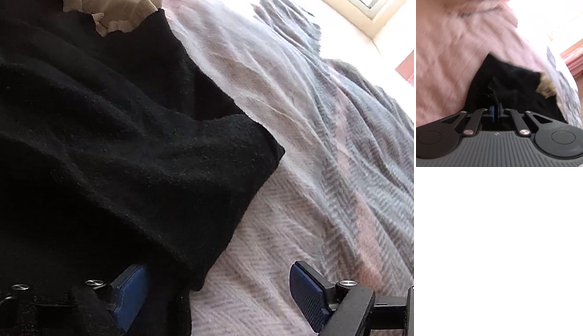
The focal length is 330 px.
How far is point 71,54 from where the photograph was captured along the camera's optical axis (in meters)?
0.202

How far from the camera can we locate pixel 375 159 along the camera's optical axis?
352 millimetres

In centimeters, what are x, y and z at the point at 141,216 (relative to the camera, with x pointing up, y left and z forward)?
(-2.0, 2.8, 13.7)

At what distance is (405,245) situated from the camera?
257 mm

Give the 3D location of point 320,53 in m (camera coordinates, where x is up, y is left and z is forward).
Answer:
(0.195, -0.189, 0.517)

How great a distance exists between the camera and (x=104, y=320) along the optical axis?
0.072 meters

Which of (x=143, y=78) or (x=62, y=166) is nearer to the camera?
(x=62, y=166)

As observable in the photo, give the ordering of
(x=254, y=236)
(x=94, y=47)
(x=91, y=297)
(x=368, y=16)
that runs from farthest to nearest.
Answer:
1. (x=368, y=16)
2. (x=94, y=47)
3. (x=254, y=236)
4. (x=91, y=297)

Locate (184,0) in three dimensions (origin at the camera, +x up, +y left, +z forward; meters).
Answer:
(0.206, 0.029, 0.372)

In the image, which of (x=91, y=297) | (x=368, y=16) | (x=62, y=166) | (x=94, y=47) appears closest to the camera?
(x=91, y=297)

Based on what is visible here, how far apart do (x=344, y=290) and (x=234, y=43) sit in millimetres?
305

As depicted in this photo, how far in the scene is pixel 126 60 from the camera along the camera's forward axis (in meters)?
0.241

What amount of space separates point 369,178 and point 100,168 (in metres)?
0.268

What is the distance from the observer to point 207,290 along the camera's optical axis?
0.144 m

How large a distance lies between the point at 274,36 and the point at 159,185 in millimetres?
355

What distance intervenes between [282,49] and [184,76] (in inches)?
8.30

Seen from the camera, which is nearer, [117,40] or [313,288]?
[313,288]

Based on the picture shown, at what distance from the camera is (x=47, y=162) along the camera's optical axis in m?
0.127

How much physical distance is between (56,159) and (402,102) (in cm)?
64.9

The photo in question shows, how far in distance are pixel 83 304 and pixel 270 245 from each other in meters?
0.126

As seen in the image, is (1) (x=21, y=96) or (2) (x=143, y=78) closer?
(1) (x=21, y=96)

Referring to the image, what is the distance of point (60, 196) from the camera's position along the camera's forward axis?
0.423 feet

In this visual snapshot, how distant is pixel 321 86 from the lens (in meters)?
0.402
